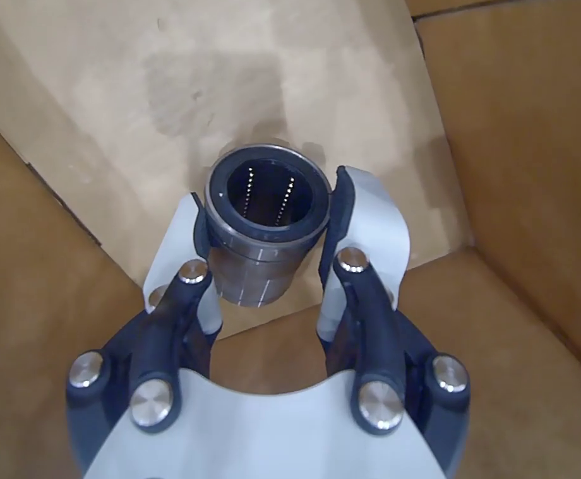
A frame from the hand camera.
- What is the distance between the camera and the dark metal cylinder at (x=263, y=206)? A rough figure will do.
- It's about 5 inches away.
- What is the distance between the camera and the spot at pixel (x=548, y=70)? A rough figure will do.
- It's about 3 inches away.
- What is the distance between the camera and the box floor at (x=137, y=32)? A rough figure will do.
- It's about 5 inches away.
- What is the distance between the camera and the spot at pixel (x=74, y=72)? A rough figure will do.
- It's about 5 inches away.
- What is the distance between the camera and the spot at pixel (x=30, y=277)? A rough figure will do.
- It's about 6 inches away.
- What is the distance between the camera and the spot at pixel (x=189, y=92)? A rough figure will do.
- It's about 6 inches away.
